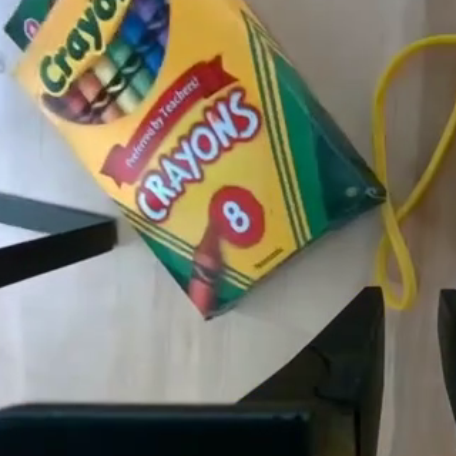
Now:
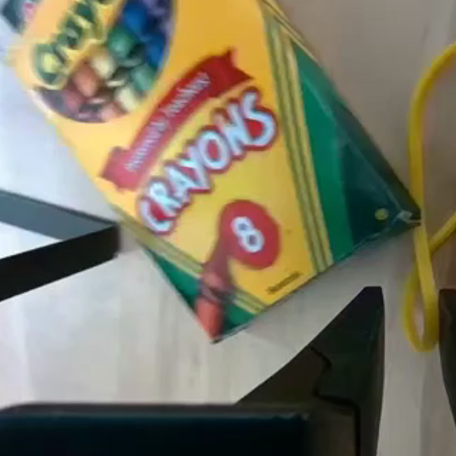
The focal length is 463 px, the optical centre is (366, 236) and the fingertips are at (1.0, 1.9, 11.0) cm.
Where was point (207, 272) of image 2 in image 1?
[199, 254]
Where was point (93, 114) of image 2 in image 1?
[94, 117]
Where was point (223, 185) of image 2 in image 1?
[213, 174]
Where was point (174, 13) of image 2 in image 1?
[168, 26]
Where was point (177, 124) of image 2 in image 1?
[171, 122]
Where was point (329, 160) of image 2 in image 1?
[306, 148]
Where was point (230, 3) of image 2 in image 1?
[217, 16]
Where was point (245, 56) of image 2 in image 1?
[231, 61]
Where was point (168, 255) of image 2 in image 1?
[164, 240]
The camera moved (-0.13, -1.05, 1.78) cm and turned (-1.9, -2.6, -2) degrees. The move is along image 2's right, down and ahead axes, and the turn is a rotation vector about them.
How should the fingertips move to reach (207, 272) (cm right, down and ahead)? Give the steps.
In image 1: (199, 254)
Lens distortion: small
Corrected for the turn = (199, 254) rotated by (1.9, 2.6, 2) degrees = (222, 233)
Disparity in y = 233 - 272 = -39 px
Pixels from centre = 233 - 236 = -3 px
Depth = (focal length × move down - pixels from centre × move ahead) / disparity = (463 × (-1.05) - (-3) × 1.78) / (-39) = (-486.15 - (-5.34)) / (-39) = -480.81 / (-39) = 12.3 cm
Right of the camera = (x - centre x) × depth / focal length = (207 - 366) × 12.3 / 463 = -4.2 cm
Down from the camera = (y - centre y) × depth / focal length = (272 - 236) × 12.3 / 463 = 1.0 cm
Offset = (right, down, depth) - fingertips = (-4.2, 1.0, 12.3) - (1.0, 1.9, 11.0) = (-5.2, -0.9, 1.3) cm
Between the fingers? no
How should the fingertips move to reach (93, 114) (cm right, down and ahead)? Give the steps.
In image 1: (94, 117)
Lens distortion: small
Corrected for the turn = (94, 117) rotated by (1.9, 2.6, 2) degrees = (124, 95)
Disparity in x = 124 - 93 = 31 px
Pixels from centre = 124 - 366 = -242 px
Depth = (focal length × move right - pixels from centre × move ahead) / disparity = (463 × (-0.13) - (-242) × 1.78) / 31 = (-60.19 - (-430.76)) / 31 = 370.57 / 31 = 12.0 cm
Right of the camera = (x - centre x) × depth / focal length = (93 - 366) × 12.0 / 463 = -7.1 cm
Down from the camera = (y - centre y) × depth / focal length = (114 - 236) × 12.0 / 463 = -3.2 cm
Offset = (right, down, depth) - fingertips = (-7.1, -3.2, 12.0) - (1.0, 1.9, 11.0) = (-8.1, -5.1, 1.0) cm
Between the fingers? no
